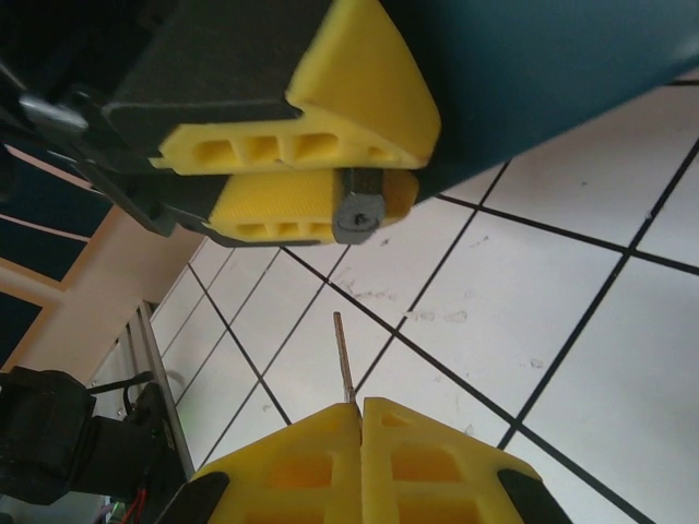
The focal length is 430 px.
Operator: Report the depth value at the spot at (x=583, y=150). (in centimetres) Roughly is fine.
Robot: 25 centimetres
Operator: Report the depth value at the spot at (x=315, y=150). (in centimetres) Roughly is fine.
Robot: 10 centimetres
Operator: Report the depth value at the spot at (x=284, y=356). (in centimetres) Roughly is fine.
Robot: 36 centimetres
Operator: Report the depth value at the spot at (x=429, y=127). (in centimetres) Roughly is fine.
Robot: 10 centimetres
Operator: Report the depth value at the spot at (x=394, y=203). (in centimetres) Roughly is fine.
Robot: 13 centimetres
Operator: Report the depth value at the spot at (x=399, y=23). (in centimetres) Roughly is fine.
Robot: 10 centimetres
